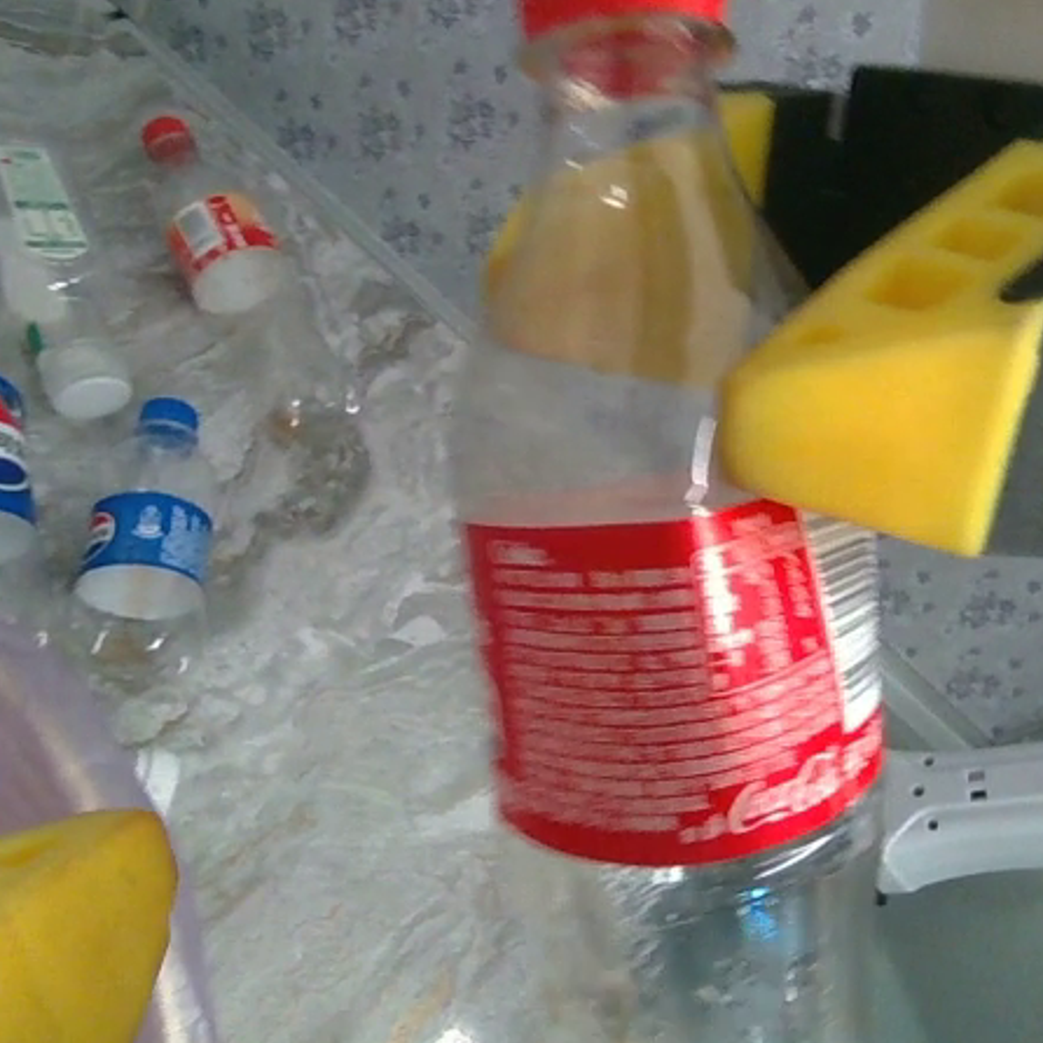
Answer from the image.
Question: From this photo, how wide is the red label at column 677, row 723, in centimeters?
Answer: approximately 4.6 centimeters

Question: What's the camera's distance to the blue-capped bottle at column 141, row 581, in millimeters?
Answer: approximately 437 millimeters

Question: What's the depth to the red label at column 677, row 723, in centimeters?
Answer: approximately 11.6 centimeters

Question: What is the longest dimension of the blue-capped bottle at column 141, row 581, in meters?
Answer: approximately 0.153 meters

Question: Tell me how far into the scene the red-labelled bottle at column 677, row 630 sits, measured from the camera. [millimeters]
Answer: approximately 114 millimeters

